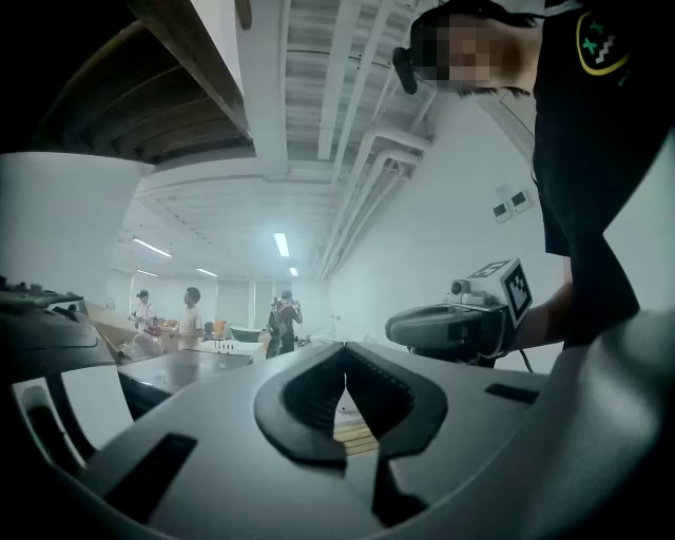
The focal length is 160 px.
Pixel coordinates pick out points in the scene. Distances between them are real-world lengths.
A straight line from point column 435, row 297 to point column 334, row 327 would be 3.96 m long.
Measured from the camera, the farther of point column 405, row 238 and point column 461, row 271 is point column 405, row 238.
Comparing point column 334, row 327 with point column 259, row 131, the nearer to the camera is point column 259, row 131.
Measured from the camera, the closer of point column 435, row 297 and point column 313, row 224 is point column 435, row 297.
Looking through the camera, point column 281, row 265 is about 4.63 m away.
